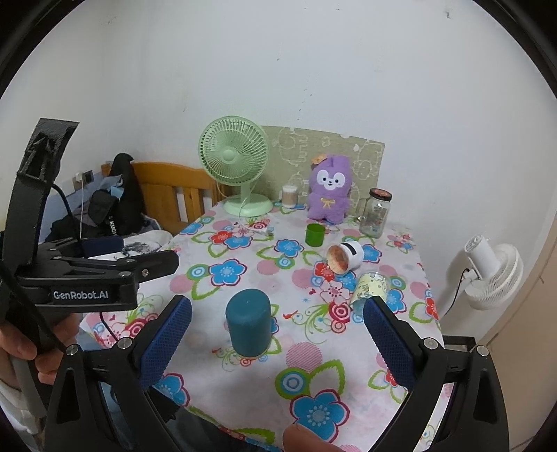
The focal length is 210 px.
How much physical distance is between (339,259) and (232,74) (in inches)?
29.50

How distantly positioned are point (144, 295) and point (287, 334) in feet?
1.009

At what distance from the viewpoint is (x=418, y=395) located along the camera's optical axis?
39 millimetres

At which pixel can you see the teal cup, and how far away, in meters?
[248, 327], 0.250 meters

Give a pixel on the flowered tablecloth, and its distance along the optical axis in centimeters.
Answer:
(313,376), 27.6 centimeters

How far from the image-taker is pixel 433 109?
481mm

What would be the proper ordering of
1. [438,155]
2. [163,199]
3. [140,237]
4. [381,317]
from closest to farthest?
[381,317]
[438,155]
[140,237]
[163,199]

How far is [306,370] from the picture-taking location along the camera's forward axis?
0.285 metres

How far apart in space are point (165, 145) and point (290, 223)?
0.713m

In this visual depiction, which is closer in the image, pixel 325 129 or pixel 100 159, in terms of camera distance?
pixel 325 129

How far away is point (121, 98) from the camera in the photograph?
2.512ft

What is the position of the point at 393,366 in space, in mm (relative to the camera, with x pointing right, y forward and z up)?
(50, 70, -56)

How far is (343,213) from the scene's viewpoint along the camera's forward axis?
2.243 ft

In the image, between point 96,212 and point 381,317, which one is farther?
point 96,212

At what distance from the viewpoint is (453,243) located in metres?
0.673

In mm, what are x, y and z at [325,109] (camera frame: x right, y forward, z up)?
(163, 613, 429)

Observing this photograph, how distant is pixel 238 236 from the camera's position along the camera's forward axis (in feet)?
1.975

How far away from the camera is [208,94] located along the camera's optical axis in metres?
0.681

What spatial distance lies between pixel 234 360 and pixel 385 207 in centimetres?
56.0
